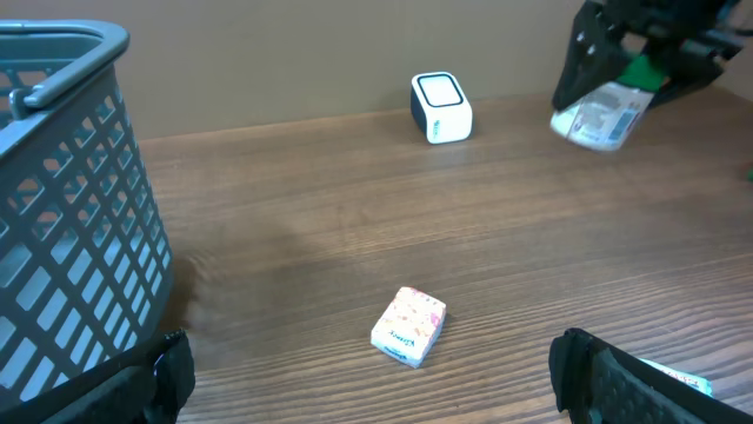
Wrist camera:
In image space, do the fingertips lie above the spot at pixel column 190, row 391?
yes

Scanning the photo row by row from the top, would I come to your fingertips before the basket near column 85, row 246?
no

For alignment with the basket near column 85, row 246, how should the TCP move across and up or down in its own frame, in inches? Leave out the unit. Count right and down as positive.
-8.4, 2.8

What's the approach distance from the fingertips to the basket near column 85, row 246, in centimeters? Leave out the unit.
16.6

